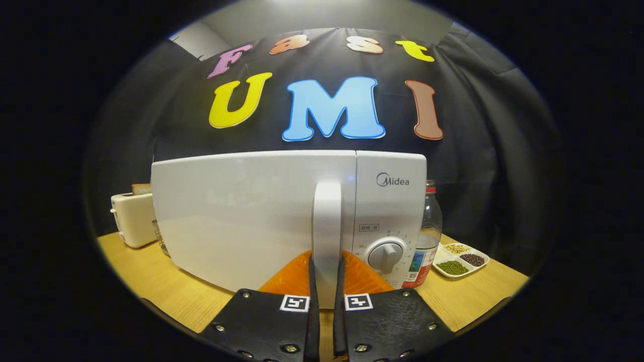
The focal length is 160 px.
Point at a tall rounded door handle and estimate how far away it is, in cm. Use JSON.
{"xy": [327, 236], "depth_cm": 11.4}
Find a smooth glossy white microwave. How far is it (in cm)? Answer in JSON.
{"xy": [241, 215], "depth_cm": 14.4}
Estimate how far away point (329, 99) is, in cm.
50.0
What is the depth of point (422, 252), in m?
0.178
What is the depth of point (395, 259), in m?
0.133
